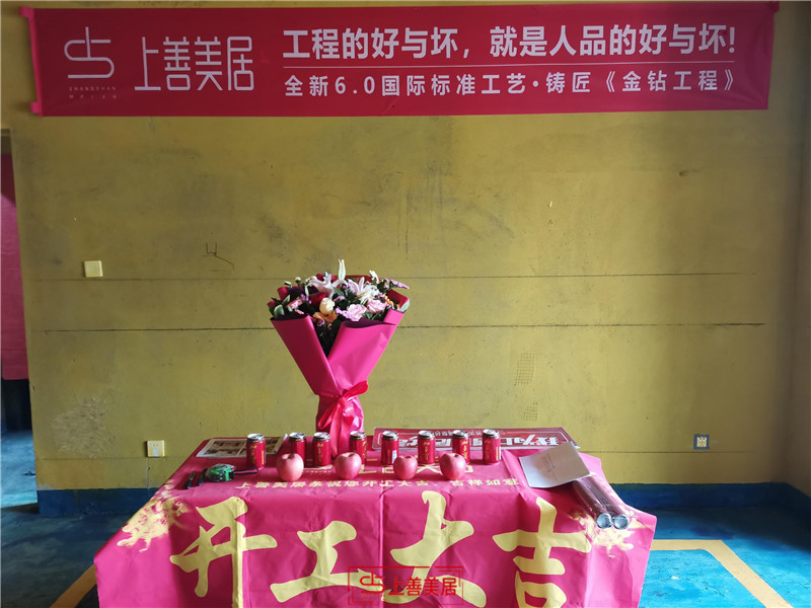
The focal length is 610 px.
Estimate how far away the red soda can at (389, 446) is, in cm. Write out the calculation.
Edge pixels: (389, 430), (389, 466)
Actual span ≈ 13.3 cm
Span in the image = 466 − 430 = 36 px
Distance from the camera = focal length × actual span / span in the image = 610 × 13.3 / 36 = 225.4 cm
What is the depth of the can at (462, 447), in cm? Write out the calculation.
Edge pixels: (467, 432), (467, 463)
Actual span ≈ 11.8 cm
Span in the image = 463 − 432 = 31 px
Distance from the camera = focal length × actual span / span in the image = 610 × 11.8 / 31 = 232.2 cm
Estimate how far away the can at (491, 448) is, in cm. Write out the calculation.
Edge pixels: (491, 429), (491, 464)
Actual span ≈ 13.0 cm
Span in the image = 464 − 429 = 35 px
Distance from the camera = focal length × actual span / span in the image = 610 × 13.0 / 35 = 226.6 cm
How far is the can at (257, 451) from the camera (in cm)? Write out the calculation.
Edge pixels: (256, 433), (256, 470)
Actual span ≈ 13.6 cm
Span in the image = 470 − 433 = 37 px
Distance from the camera = focal length × actual span / span in the image = 610 × 13.6 / 37 = 224.2 cm
